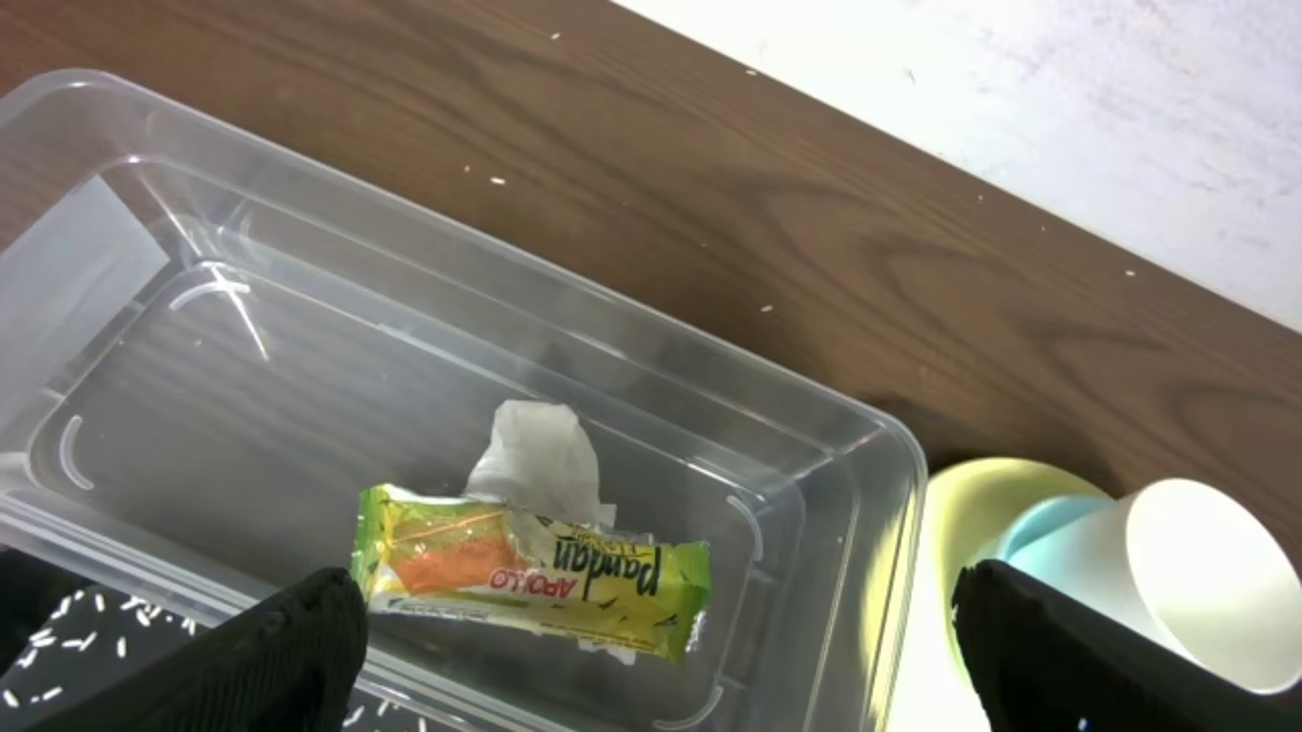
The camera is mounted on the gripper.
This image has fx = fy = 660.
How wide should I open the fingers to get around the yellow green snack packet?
1.6 inches
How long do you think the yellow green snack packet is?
5.1 inches
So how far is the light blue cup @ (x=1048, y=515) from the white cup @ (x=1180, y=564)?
2.0 inches
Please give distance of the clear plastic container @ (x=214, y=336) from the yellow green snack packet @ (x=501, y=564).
6.7 inches
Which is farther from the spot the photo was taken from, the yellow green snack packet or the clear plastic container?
the clear plastic container
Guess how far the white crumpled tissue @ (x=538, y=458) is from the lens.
10.5 inches
